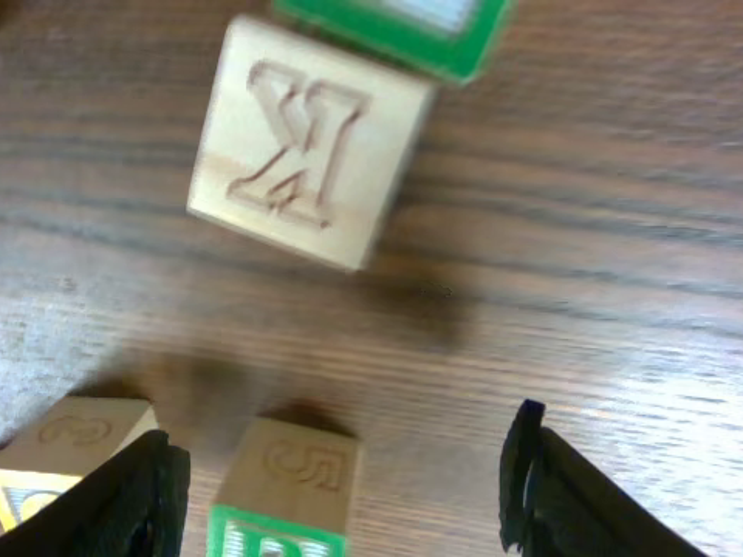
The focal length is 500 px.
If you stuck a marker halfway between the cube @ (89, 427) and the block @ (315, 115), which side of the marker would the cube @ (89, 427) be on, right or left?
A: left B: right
A
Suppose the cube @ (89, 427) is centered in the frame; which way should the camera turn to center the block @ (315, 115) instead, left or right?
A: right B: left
A
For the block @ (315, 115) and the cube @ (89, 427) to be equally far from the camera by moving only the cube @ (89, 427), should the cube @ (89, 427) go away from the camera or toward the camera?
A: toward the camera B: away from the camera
A
